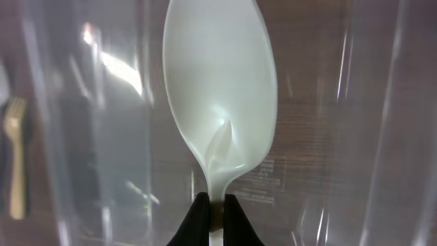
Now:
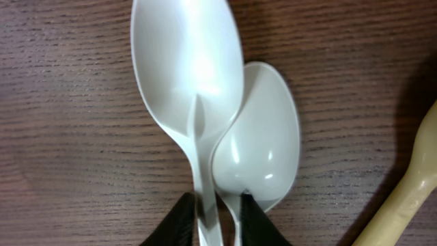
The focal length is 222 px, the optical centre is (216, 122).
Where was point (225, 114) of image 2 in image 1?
moved
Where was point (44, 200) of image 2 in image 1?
[410, 179]
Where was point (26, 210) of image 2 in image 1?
[391, 183]
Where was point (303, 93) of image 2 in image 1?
moved
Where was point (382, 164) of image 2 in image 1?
out of view
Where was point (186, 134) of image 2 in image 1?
moved
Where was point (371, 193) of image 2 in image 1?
out of view
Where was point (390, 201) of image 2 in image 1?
out of view
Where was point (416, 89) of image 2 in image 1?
out of view
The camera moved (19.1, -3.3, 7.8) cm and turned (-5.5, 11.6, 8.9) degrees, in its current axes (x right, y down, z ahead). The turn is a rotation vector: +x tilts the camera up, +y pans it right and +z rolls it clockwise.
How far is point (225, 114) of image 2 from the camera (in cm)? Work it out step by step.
Same point in image 1: it moved, so can't triangulate
Depth ≈ 8.3 cm
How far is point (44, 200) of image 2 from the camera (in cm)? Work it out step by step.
Same point in image 1: (410, 179)
Lens distortion: small
Corrected for the turn = (410, 179) rotated by (5.5, -11.6, -8.9) degrees = (344, 128)
Shift in x = 344 − 44 = 300 px
Pixels from centre = 344 − 216 = 128 px
Depth = (focal length × move right − pixels from centre × move ahead) / shift = (222 × 19.1 − 128 × 7.8) / 300 = (4240.2 − 998.4) / 300 = 3241.8 / 300 = 10.8 cm
